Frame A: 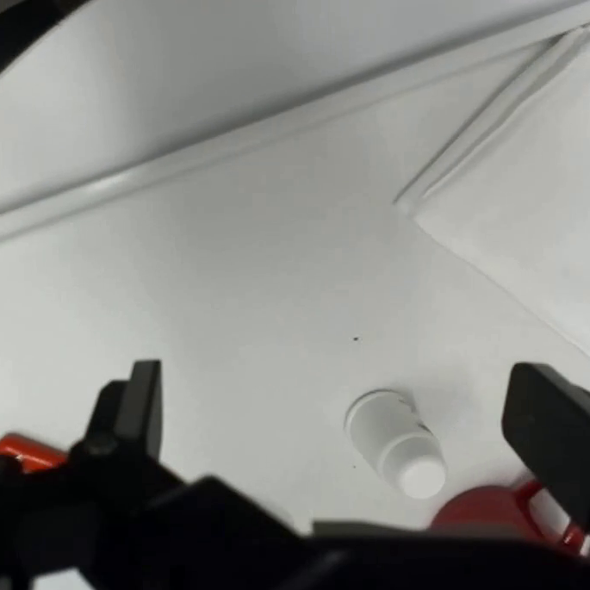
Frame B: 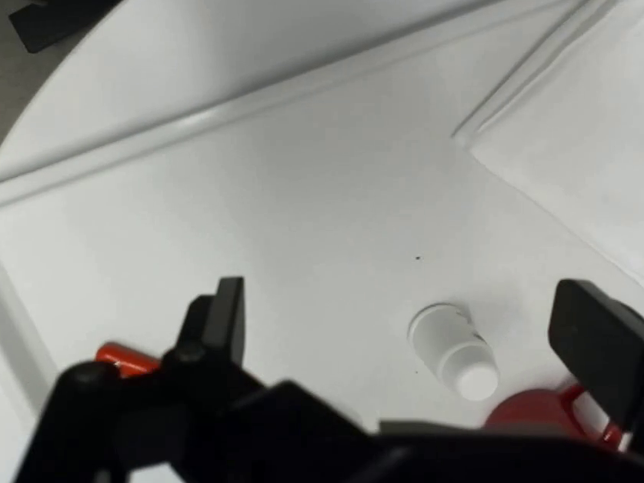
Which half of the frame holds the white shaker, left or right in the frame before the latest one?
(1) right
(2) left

1

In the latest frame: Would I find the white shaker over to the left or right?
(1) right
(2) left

1

